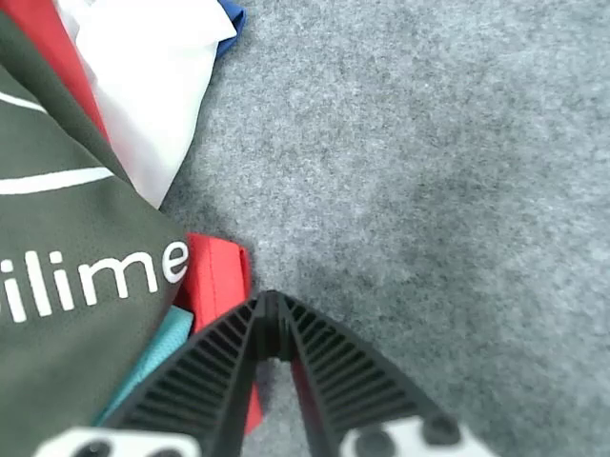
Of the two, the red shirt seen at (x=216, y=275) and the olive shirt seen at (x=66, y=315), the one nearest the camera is the olive shirt.
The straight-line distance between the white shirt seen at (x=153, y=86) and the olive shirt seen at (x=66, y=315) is nine centimetres.
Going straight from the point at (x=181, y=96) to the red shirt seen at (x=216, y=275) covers seven centimetres.
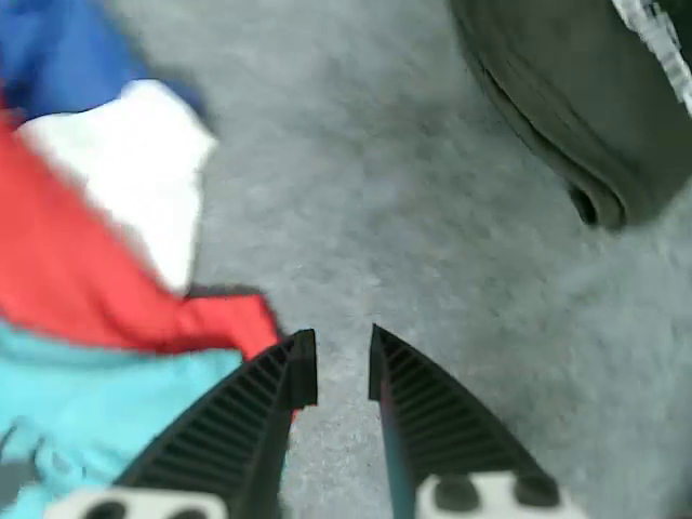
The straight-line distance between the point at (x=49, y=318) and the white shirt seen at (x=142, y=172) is eight centimetres.
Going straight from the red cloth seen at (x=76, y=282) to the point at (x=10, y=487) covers ten centimetres.
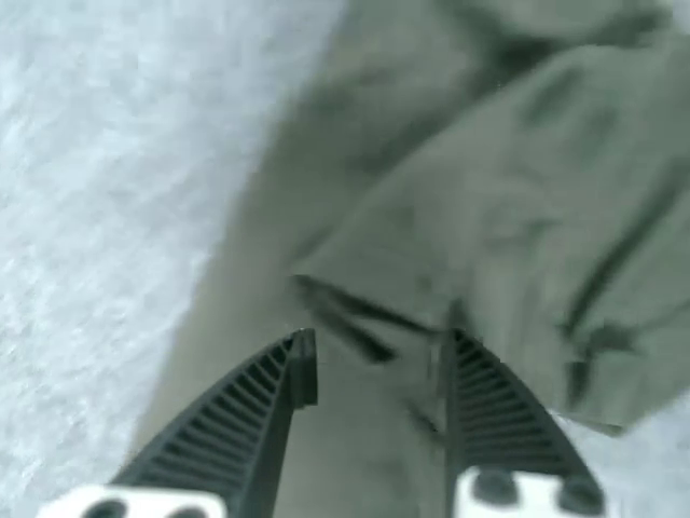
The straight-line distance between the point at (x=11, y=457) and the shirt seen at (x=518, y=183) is twenty-four centimetres.
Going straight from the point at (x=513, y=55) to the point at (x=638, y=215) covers seven centimetres.
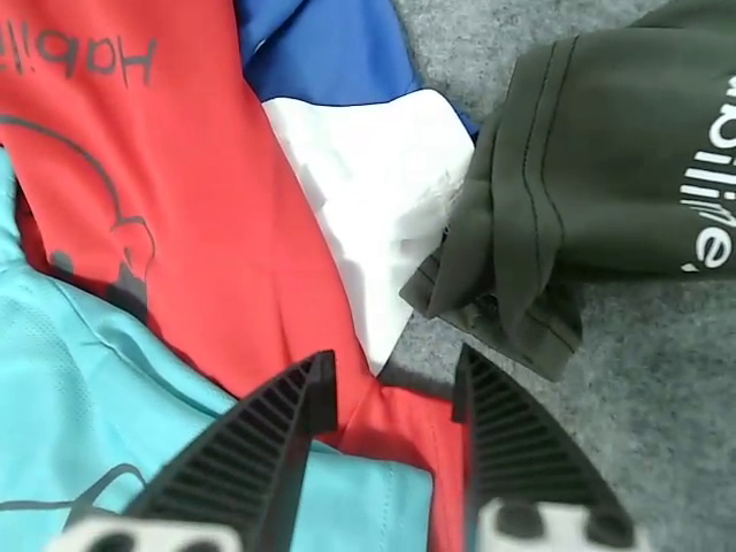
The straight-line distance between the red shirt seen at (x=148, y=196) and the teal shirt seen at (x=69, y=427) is nine centimetres.
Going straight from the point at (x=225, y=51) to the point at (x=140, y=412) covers twelve centimetres.
